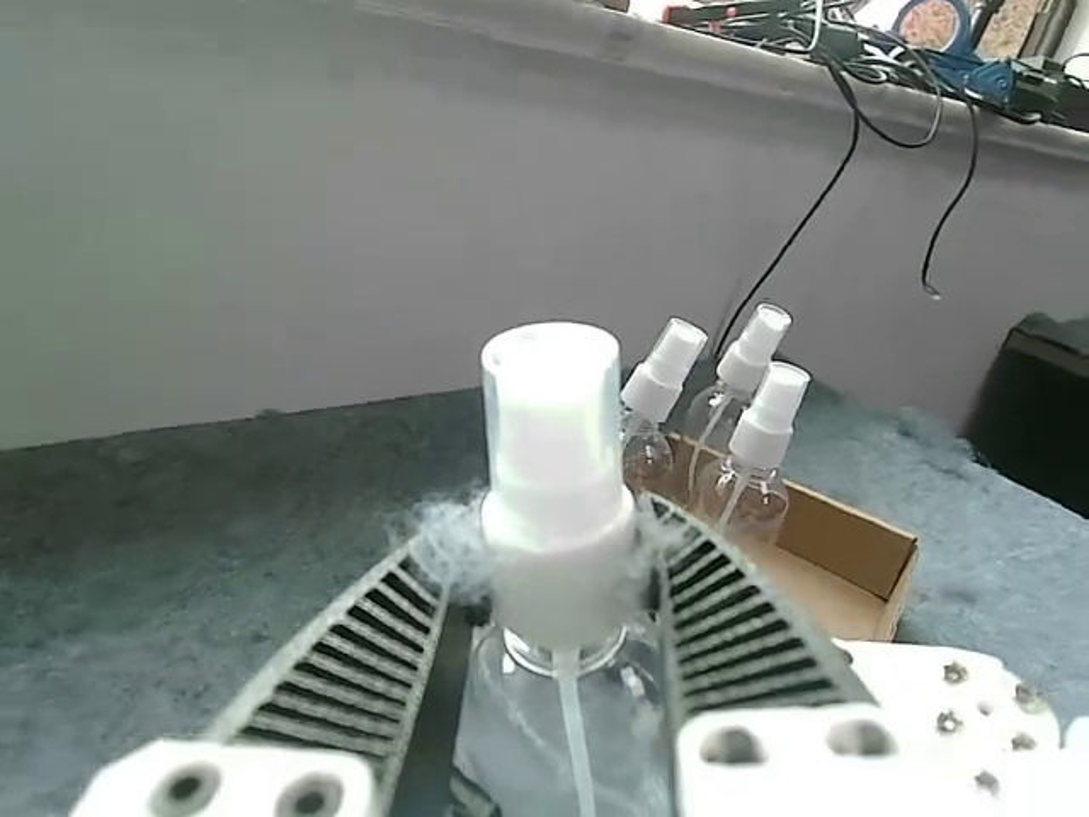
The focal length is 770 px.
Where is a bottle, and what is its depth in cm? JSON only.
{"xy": [717, 409], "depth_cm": 40.2}
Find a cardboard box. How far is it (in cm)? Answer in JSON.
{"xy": [841, 562], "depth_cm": 43.6}
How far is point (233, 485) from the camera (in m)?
0.389
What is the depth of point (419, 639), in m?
0.101
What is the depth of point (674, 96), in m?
0.557
